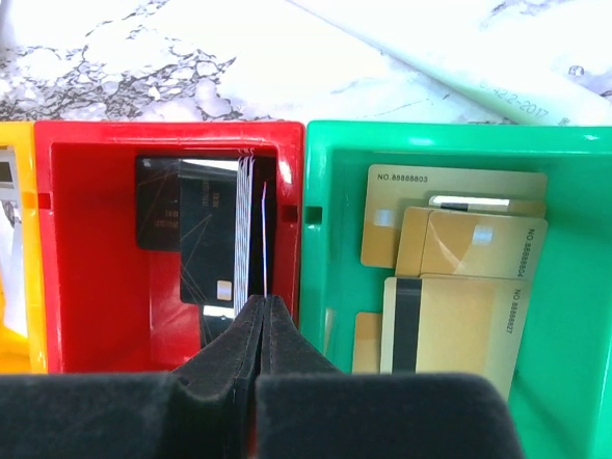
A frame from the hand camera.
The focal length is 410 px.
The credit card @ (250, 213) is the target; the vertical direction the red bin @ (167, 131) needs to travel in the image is down.
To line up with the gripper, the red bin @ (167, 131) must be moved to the right in this image.
